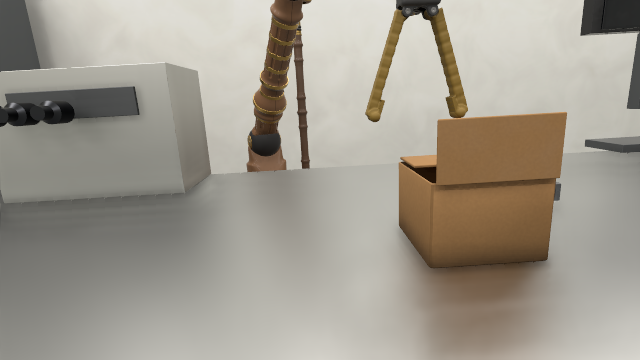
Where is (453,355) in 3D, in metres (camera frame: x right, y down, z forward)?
(0.132, 0.173, 0.336)

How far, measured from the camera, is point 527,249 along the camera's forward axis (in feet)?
1.64

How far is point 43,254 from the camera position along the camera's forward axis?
638 mm

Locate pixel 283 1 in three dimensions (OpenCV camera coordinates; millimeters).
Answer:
(-114, -557, 1062)

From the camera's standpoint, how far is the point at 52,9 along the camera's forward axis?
2454 mm

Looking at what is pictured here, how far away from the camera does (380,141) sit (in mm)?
2723

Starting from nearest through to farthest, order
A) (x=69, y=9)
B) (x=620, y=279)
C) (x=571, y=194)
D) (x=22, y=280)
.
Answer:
(x=620, y=279)
(x=22, y=280)
(x=571, y=194)
(x=69, y=9)

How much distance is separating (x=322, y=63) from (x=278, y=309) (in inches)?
94.22

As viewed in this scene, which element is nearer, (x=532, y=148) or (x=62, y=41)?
(x=532, y=148)

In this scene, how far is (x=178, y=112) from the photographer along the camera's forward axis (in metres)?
1.03

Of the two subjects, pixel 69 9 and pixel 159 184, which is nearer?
pixel 159 184

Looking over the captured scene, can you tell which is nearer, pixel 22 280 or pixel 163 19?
pixel 22 280

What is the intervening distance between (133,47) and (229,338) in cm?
275.6

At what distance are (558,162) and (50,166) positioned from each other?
1253 millimetres

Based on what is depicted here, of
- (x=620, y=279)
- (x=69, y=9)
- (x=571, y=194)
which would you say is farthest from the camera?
(x=69, y=9)

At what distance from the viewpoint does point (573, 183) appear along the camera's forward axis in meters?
0.90

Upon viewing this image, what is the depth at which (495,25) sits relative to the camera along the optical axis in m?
2.54

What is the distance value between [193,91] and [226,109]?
1.52m

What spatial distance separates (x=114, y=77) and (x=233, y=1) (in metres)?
1.81

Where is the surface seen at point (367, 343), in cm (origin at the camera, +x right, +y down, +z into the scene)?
(5.0, 17.3, 35.9)

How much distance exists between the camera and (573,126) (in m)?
2.73

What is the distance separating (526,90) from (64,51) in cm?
351.9

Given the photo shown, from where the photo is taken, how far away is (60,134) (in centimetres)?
99.1
